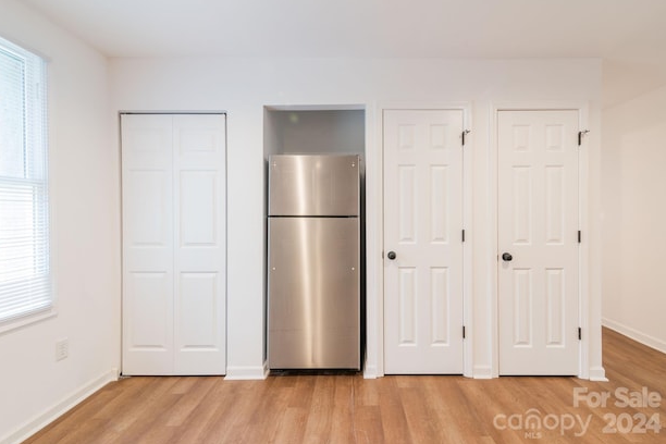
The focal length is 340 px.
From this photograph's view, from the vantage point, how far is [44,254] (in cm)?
216

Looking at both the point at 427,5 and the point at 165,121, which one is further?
the point at 165,121

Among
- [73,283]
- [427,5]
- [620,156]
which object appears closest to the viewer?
[427,5]

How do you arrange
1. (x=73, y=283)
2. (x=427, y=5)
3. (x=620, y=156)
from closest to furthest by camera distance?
(x=427, y=5)
(x=73, y=283)
(x=620, y=156)

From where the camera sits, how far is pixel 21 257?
6.59 ft

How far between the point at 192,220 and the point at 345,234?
1.21m

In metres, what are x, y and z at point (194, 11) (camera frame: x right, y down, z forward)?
(-0.83, -1.26, 2.05)

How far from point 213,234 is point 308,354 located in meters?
1.20

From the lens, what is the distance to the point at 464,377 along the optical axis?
2661 mm

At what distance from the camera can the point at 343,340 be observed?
8.81 ft

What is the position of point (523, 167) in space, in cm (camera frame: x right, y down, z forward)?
(150, -43, 265)

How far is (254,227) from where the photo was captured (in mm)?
2698

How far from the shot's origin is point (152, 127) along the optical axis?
2.69 m

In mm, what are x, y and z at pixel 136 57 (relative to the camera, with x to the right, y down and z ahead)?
(-1522, -1279, 2660)

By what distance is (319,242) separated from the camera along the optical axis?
2.68 metres

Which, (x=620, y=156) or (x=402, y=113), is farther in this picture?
(x=620, y=156)

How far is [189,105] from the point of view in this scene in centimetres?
268

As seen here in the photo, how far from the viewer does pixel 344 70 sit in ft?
8.75

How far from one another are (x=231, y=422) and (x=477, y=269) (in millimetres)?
2037

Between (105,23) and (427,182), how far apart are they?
2.45 m

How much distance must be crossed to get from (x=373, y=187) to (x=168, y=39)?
1809 millimetres

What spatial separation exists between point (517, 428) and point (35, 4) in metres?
3.78

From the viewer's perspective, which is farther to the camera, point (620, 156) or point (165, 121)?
point (620, 156)
